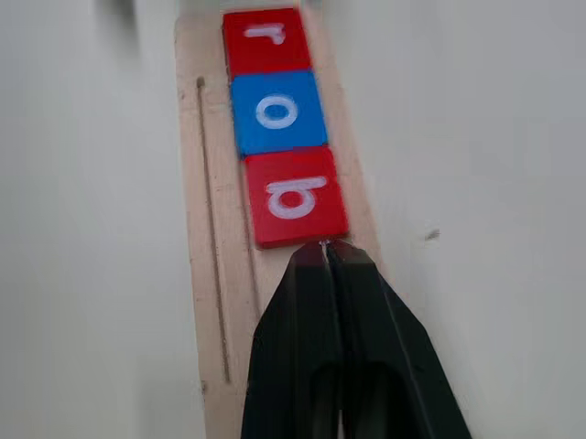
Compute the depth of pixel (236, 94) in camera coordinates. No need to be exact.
~12 centimetres
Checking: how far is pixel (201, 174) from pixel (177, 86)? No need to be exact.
~3 centimetres
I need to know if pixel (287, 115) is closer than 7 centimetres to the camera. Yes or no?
no
